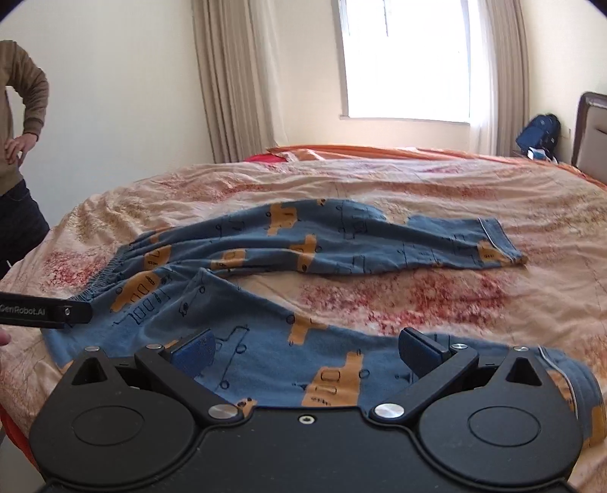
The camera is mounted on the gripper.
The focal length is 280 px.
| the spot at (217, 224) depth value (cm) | 43.7 |
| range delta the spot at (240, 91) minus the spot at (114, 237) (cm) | 182.1 |
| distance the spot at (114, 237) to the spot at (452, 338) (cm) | 57.0 |
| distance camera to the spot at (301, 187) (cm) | 59.9 |
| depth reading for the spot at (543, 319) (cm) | 21.3 |
